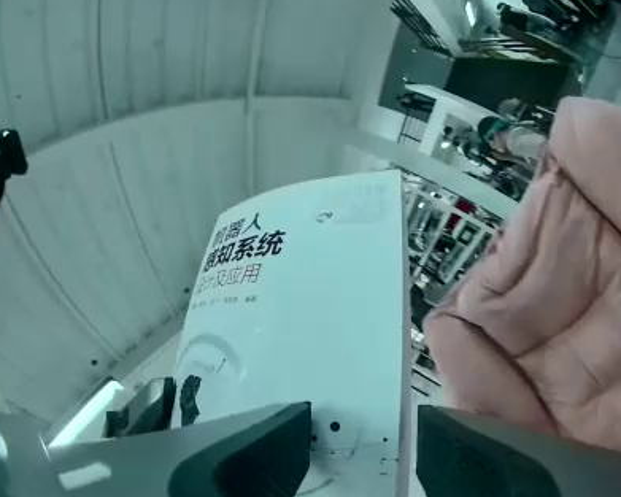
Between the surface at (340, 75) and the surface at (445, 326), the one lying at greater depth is the surface at (340, 75).
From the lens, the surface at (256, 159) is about 244cm away.
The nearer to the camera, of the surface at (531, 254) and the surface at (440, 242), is the surface at (531, 254).
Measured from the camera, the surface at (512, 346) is 36cm away.
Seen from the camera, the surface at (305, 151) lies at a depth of 296cm.
